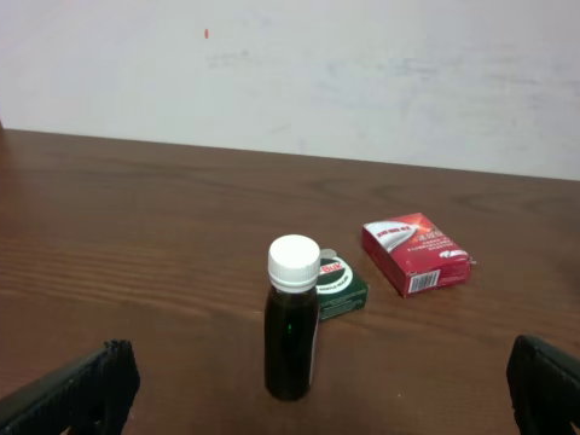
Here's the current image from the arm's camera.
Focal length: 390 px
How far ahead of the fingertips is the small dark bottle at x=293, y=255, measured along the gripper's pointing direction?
0.113 m more.
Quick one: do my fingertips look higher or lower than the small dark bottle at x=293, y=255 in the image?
In the image, the fingertips appear lower than the small dark bottle at x=293, y=255.
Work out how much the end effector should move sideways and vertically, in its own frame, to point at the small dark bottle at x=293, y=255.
Go 0.010 m left and 0.041 m down.
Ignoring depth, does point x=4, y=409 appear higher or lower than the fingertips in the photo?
Point x=4, y=409 is lower in the photo.
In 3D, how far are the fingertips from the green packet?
The gap is 0.231 m.
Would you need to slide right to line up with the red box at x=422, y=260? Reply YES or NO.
YES
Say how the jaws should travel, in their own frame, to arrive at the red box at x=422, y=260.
You'd move 0.098 m right, 0.117 m down and 0.229 m forward.
